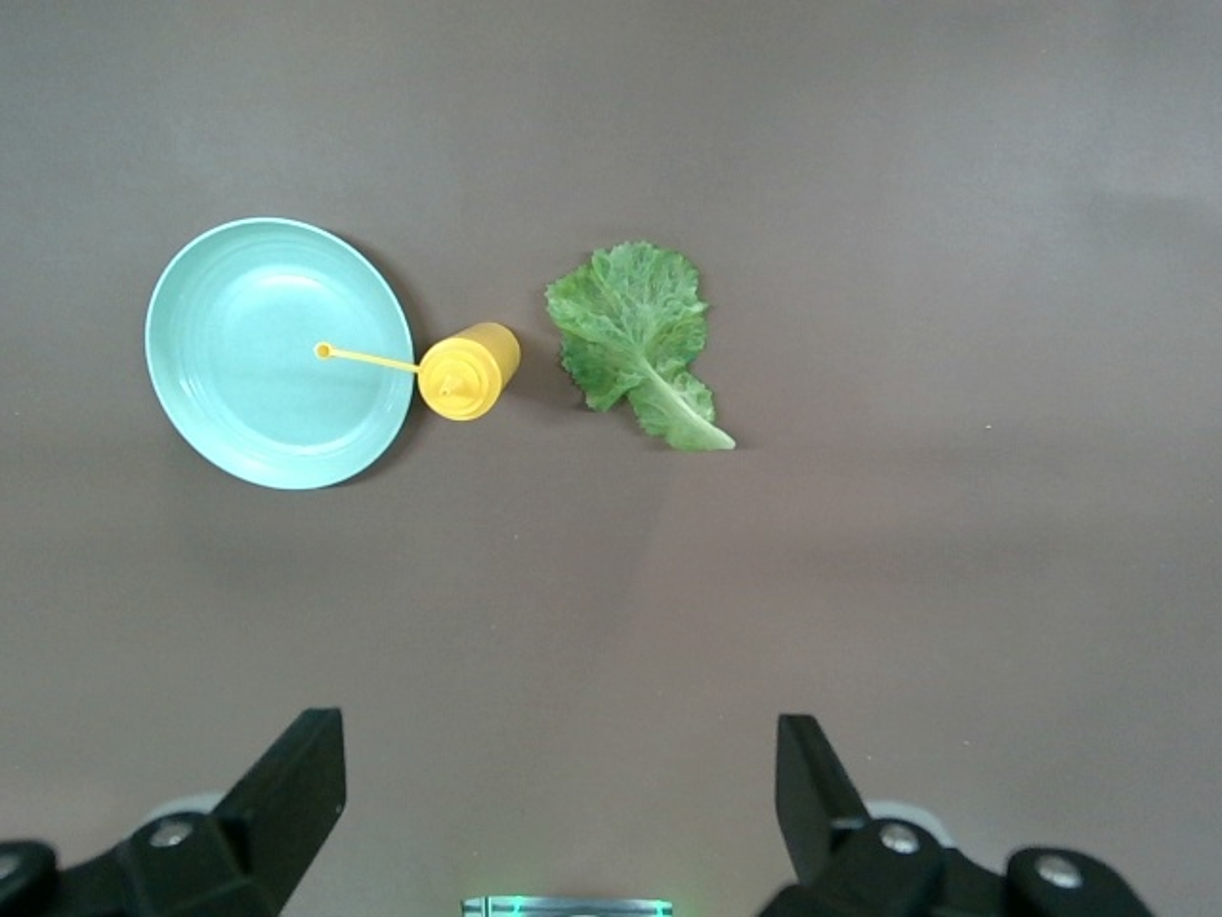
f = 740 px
Before the grasp: does the mint-green plate fit within a 10 centimetres grip aperture? Return JSON. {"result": false}
what is distance of the mint-green plate to the camera
(Unit: centimeters) Return JSON. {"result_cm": 54.7}
From the camera, how far is the green lettuce leaf? (Unit: centimeters) Return JSON. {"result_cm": 53.6}
